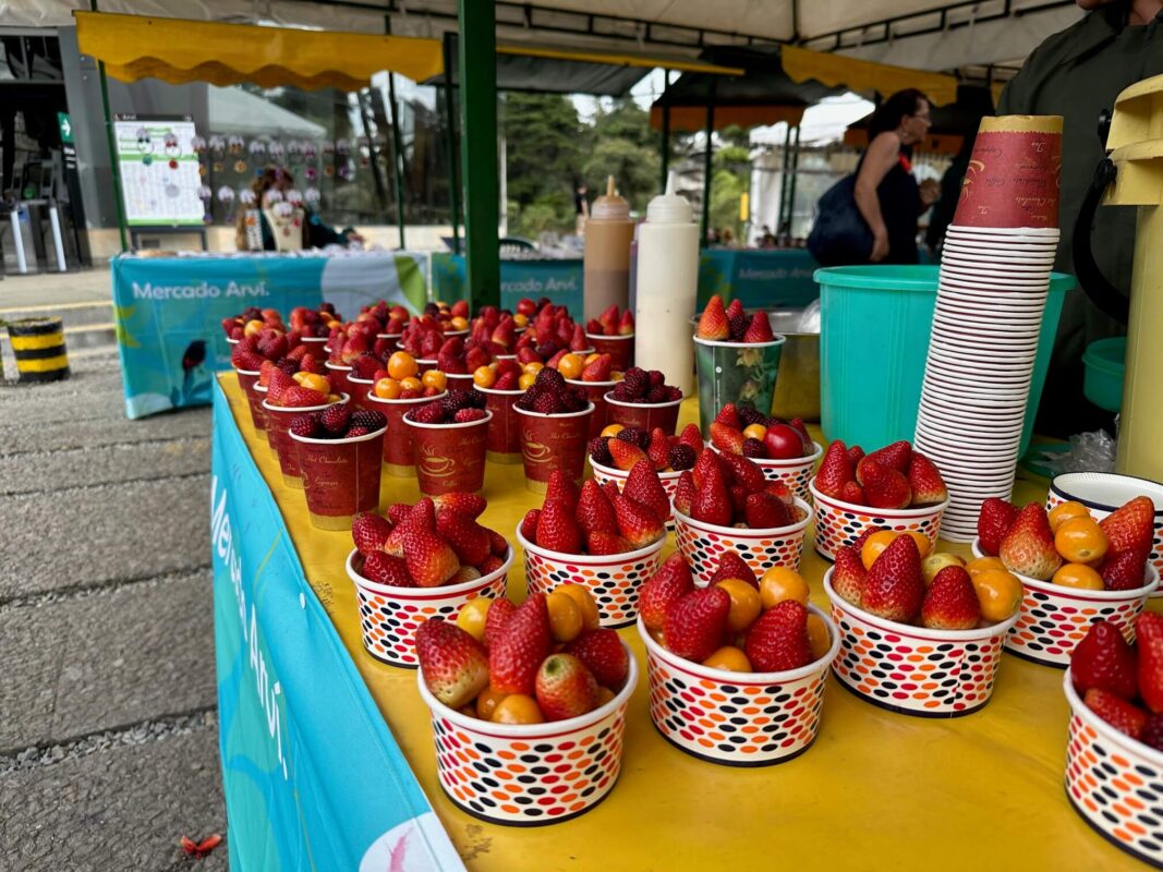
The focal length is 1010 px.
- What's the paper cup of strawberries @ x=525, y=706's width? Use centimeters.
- 11.2cm
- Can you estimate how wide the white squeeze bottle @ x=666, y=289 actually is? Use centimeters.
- 7.1cm
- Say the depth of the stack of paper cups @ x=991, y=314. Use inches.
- 28.7in
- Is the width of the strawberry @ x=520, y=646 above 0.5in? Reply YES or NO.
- YES
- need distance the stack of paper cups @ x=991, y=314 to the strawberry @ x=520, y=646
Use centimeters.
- 43.7cm
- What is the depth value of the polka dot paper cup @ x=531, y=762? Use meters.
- 0.501m
